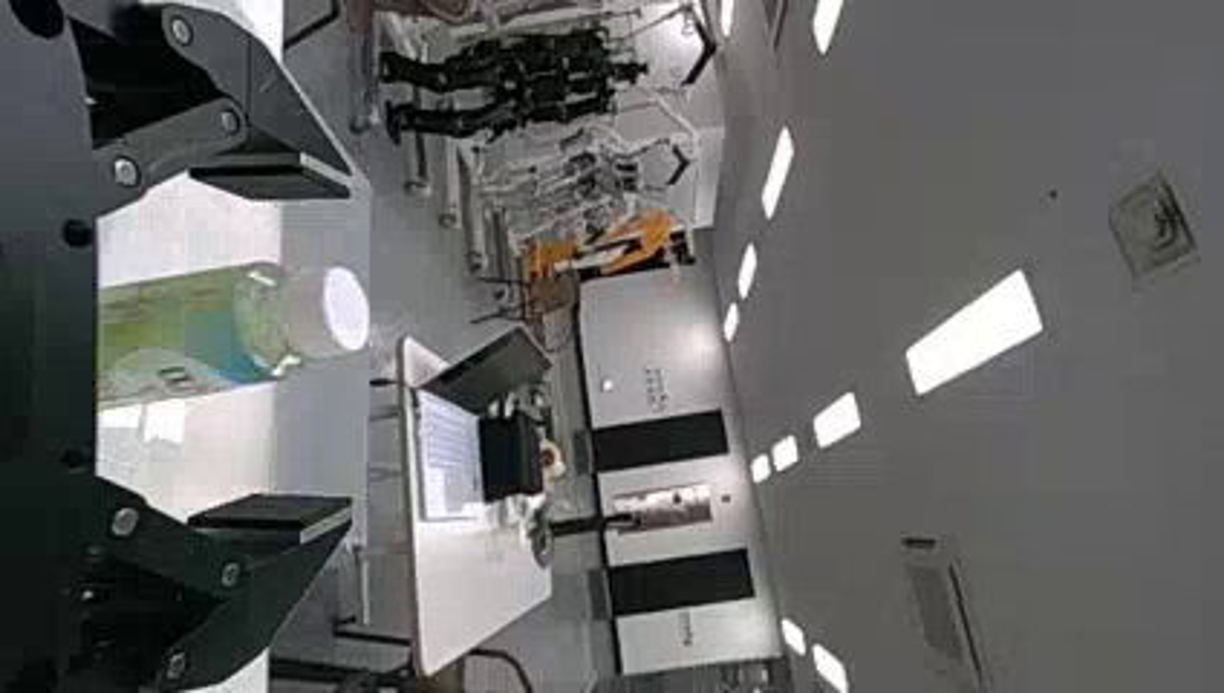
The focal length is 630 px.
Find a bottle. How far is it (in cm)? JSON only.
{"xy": [206, 333], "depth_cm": 26.6}
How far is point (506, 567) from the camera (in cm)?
160.2
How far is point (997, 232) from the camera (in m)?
2.65
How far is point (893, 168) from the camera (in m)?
3.48
